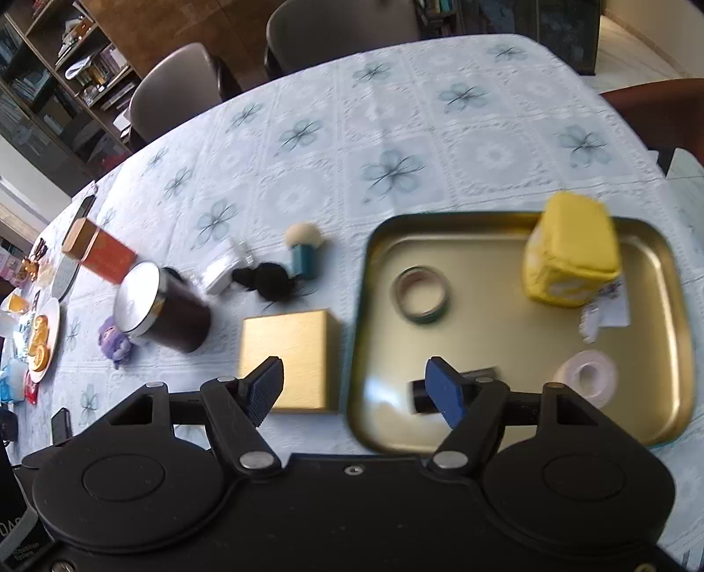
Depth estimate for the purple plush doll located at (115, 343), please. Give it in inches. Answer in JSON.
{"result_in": 13.9}
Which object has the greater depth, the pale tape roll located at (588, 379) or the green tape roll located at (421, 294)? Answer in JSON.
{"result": "green tape roll"}
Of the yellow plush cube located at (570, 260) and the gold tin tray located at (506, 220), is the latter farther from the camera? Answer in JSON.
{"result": true}
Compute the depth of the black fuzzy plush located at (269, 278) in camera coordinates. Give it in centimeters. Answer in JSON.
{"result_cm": 31.2}
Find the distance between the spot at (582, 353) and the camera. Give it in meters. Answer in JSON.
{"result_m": 0.208}
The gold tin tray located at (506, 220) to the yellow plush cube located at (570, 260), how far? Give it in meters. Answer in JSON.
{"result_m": 0.089}
